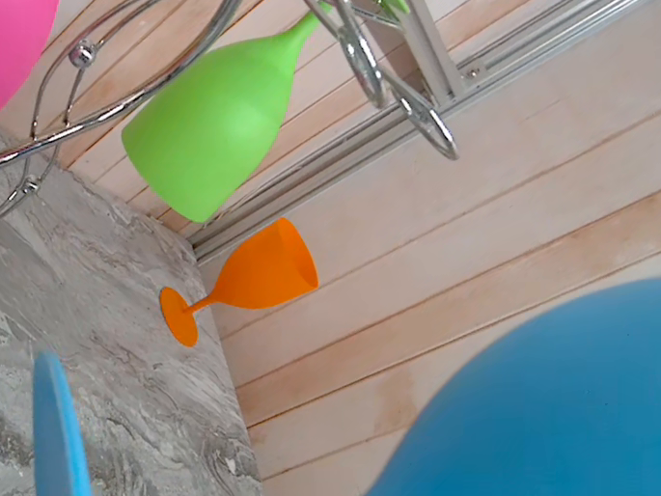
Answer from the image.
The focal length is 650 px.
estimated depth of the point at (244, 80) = 41 cm
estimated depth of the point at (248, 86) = 41 cm
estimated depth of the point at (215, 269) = 96 cm
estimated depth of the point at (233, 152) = 41 cm
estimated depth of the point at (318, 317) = 91 cm
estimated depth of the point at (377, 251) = 91 cm
